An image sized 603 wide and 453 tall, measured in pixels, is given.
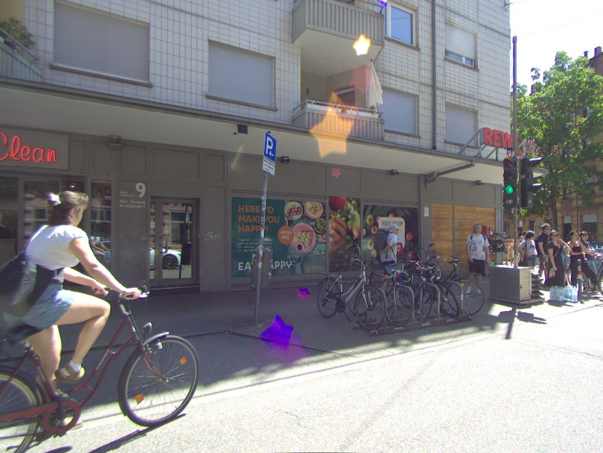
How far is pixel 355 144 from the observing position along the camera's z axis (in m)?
9.29

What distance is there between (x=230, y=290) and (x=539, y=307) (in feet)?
23.0

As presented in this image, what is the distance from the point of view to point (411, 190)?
40.3ft

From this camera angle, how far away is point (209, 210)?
919 centimetres

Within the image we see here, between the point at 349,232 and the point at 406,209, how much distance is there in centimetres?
236

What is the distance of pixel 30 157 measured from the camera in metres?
7.49

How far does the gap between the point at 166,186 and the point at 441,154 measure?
7267mm

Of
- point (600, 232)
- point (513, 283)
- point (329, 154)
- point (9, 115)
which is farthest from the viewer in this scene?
point (600, 232)

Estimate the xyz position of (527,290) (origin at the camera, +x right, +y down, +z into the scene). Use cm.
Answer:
(521, 141, 831)

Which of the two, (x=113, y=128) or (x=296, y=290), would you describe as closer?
(x=113, y=128)

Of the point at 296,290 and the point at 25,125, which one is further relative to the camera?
the point at 296,290

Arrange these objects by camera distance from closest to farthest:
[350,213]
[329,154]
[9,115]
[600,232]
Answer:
[9,115], [329,154], [350,213], [600,232]

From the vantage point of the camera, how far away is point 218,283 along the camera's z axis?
9214mm

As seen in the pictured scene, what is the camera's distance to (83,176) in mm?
8137

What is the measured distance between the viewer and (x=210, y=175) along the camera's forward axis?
30.2 feet

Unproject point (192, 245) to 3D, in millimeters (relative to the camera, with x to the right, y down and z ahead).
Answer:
(-3263, 557, 11300)

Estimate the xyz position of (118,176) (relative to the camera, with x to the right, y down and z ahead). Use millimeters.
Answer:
(-3968, -1031, 8271)

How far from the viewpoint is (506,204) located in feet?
28.2

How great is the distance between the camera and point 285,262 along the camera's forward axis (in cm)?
1003

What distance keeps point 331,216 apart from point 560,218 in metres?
38.7

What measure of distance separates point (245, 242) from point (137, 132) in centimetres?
344

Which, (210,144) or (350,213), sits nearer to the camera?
(210,144)

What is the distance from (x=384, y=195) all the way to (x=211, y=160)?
5.52 m
